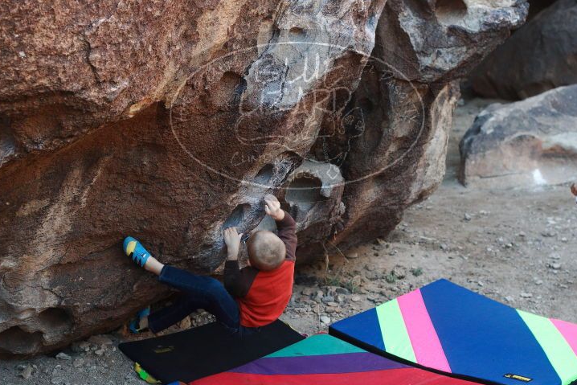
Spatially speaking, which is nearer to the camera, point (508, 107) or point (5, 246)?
point (5, 246)

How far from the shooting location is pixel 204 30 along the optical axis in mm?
2487

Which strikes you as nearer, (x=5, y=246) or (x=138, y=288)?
(x=5, y=246)

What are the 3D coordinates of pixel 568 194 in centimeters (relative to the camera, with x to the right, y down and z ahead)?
(217, 1, 558)

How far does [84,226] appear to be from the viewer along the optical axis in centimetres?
277

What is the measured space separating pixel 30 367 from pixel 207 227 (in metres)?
0.95

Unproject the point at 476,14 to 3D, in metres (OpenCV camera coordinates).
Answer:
(0.88, -0.83, 3.37)

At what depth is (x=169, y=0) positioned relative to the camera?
224 cm

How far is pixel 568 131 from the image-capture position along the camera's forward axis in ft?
19.5

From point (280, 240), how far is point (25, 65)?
4.45ft

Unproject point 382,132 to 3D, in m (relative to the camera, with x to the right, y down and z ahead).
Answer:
(0.48, -0.30, 3.67)

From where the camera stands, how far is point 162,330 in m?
3.42

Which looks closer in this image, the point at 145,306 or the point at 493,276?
the point at 145,306

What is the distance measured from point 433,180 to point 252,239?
166cm

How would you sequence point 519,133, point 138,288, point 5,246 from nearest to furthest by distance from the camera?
point 5,246 < point 138,288 < point 519,133

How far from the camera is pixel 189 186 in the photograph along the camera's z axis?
9.56 feet

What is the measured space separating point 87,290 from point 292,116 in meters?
1.10

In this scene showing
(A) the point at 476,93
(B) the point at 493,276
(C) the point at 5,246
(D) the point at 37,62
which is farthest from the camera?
(A) the point at 476,93

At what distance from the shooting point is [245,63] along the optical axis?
2.72 meters

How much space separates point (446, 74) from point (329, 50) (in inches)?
34.0

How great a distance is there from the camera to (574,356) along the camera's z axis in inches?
119

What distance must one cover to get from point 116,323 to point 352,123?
4.92 feet

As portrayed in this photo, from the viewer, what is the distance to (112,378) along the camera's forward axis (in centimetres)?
307
